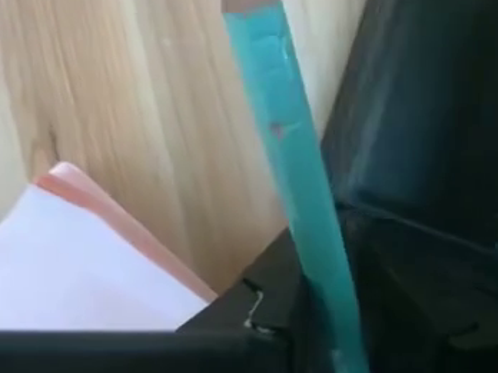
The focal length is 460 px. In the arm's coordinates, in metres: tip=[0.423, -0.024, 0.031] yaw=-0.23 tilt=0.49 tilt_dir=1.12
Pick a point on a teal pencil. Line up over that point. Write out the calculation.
Teal pencil: pixel (289, 143)
Where the gripper would land: (309, 231)
Error right in the image ≈ -0.016 m
Error up in the image ≈ 0.016 m
Image right, in the arm's axes = (cos(yaw), sin(yaw)) = (cos(-0.23), sin(-0.23)) = (0.974, -0.228)
Image up, in the arm's axes = (-sin(yaw), cos(yaw)) = (0.228, 0.974)
Move = error right × image right + error up × image up = -0.016 × (0.974, -0.228) + 0.016 × (0.228, 0.974) = (-0.012, 0.019) m
Target = tip + move = (0.423, -0.024) + (-0.012, 0.019) = (0.411, -0.005) m
Length of the move = √((-0.012)² + 0.019²) = 0.022 m
Lined up before the move (within 0.02 m)? 0.022 ≥ 0.02, so no
